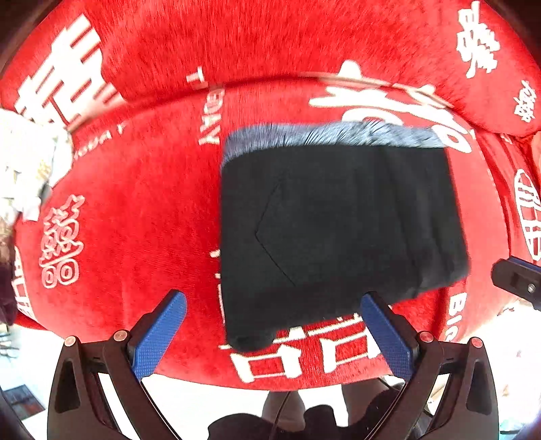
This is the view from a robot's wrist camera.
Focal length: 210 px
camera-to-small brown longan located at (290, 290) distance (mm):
Not in frame.
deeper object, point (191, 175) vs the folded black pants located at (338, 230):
point (191, 175)
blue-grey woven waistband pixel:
(325, 135)
